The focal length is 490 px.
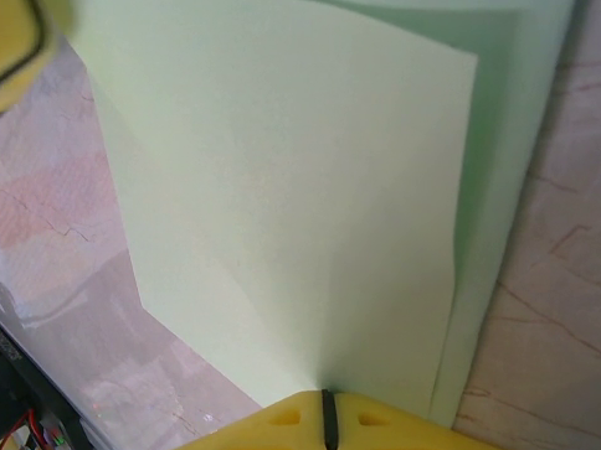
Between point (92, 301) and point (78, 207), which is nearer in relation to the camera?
point (78, 207)

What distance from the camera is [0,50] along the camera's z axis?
0.07m

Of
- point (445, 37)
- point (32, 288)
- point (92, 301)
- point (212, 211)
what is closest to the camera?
point (445, 37)

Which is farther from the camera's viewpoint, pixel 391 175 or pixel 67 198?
pixel 67 198

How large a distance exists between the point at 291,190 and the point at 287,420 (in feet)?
0.12

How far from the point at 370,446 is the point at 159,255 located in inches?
2.89

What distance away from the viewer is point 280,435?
0.07 m

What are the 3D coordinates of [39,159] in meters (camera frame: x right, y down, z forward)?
(-0.081, -0.020, 0.154)

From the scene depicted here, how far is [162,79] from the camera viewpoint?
8.8cm

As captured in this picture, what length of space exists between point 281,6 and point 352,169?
22 mm

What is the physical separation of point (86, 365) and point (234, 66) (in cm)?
20.5

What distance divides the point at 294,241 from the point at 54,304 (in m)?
0.19

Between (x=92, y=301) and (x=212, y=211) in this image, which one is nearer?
(x=212, y=211)

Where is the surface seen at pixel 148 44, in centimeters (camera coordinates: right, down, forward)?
(-2.6, -3.1, 8.6)

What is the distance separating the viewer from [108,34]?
0.09m

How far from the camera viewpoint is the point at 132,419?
0.713 feet

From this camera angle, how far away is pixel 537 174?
4.8 centimetres

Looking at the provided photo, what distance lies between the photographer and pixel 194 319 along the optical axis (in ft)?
0.40

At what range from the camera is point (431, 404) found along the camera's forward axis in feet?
0.24

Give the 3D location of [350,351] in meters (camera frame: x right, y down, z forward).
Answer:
(0.009, 0.022, 0.082)

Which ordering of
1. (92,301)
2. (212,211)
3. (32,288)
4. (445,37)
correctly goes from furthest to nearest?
(32,288), (92,301), (212,211), (445,37)

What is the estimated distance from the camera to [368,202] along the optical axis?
0.07 m

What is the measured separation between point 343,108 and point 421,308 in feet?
0.10
